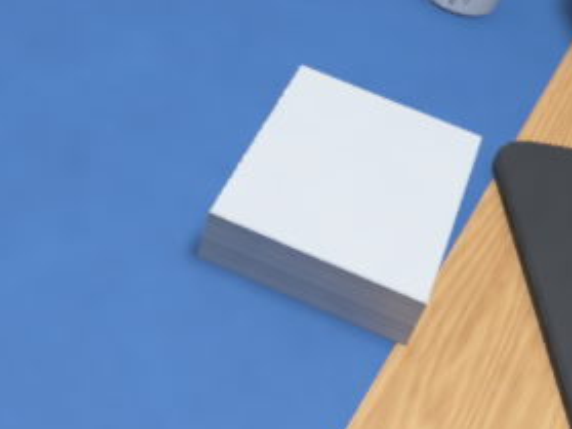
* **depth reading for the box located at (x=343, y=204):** 488 millimetres.
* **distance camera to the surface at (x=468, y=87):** 645 millimetres.
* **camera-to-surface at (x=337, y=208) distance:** 485 millimetres.
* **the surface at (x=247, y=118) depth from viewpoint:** 569 millimetres.
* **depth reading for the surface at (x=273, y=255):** 466 millimetres.
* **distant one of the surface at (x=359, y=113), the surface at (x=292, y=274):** The surface at (x=359, y=113).
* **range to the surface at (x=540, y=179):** 574 millimetres.
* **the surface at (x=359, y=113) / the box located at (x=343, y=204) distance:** 73 millimetres.
